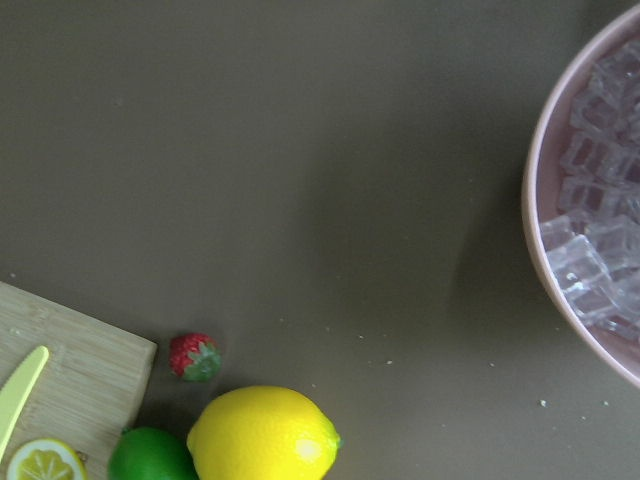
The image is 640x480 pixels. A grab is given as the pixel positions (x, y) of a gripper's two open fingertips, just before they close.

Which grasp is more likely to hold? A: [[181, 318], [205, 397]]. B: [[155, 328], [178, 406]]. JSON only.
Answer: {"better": "A", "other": "slips"}

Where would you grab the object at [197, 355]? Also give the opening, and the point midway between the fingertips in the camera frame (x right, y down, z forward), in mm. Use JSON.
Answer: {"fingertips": [[185, 317], [219, 392]], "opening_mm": 56, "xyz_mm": [-82, 80, 320]}

